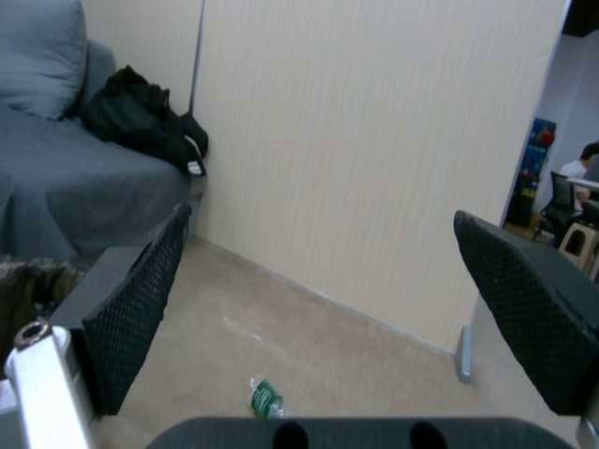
**What distance is pixel (15, 222) from the camera at?**
68.4 cm

**What distance is pixel (391, 125) from the camera at?**
117.3 cm

**What distance is pixel (66, 173) from the camera at?**
77.5 cm

**What distance is pixel (420, 339) from the camera at?**
124.9 cm

